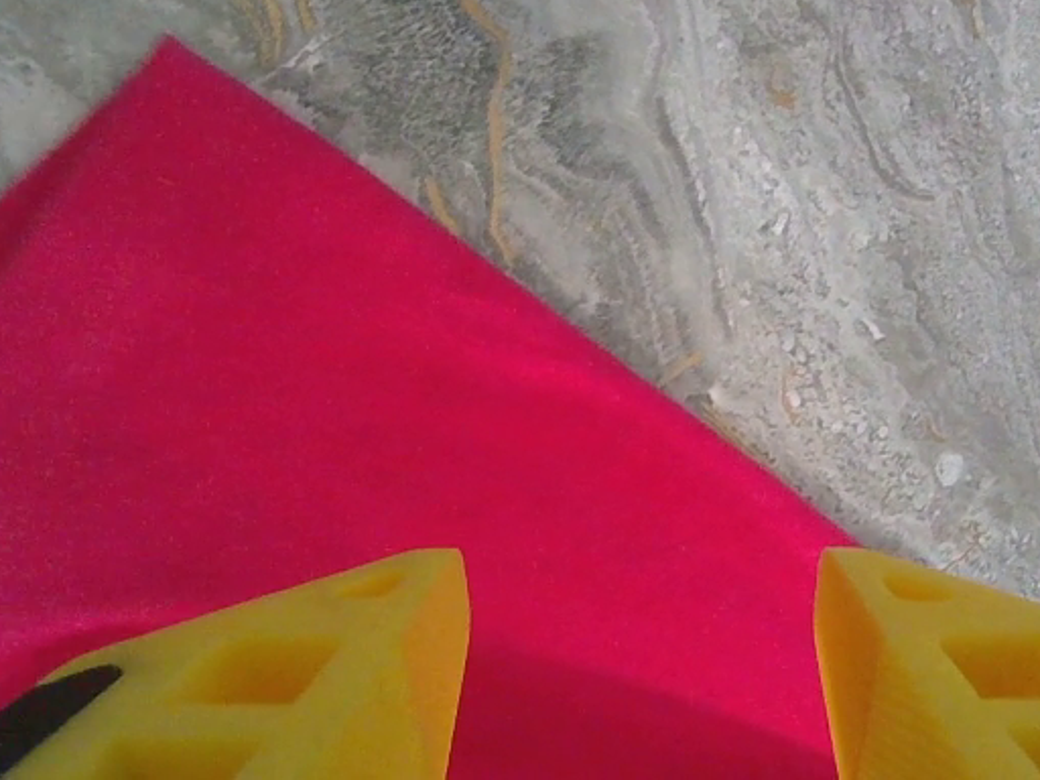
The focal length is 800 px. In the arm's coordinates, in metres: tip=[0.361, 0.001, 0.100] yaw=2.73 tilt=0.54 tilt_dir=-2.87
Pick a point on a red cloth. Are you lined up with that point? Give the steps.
Red cloth: pixel (250, 382)
Going straight down, the gripper lands at: (474, 417)
Offset right in the image: about -0.043 m
Offset up in the image: about 0.012 m
Image right, in the arm's axes = (cos(yaw), sin(yaw)) = (cos(2.73), sin(2.73)) = (-0.916, 0.400)
Image up, in the arm's axes = (-sin(yaw), cos(yaw)) = (-0.400, -0.916)
Move = offset right * image right + offset up * image up = -0.043 * (-0.916, 0.400) + 0.012 * (-0.400, -0.916) = (0.035, -0.028) m
New position = tip + move = (0.361, 0.001) + (0.035, -0.028) = (0.396, -0.027) m
Distance to move = sqrt(0.035^2 + (-0.028)^2) = 0.045 m
Lined up (within 0.02 m)? 0.045 >= 0.02, so no
